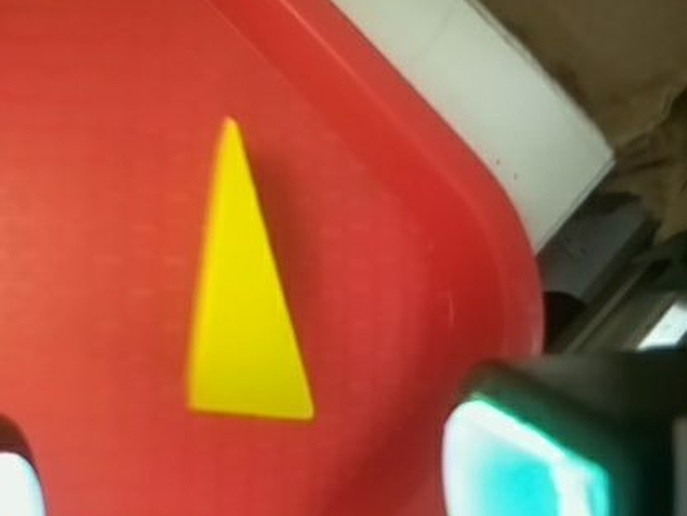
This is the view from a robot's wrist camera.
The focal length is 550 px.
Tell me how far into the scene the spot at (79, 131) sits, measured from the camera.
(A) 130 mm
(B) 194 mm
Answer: (A)
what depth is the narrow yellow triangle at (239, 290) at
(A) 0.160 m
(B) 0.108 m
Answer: (B)
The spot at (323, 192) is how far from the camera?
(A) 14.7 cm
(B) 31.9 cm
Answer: (A)
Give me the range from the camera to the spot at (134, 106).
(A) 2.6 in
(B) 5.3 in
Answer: (B)
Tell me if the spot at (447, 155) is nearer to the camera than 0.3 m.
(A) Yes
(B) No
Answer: (A)
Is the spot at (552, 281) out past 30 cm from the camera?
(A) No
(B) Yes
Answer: (A)
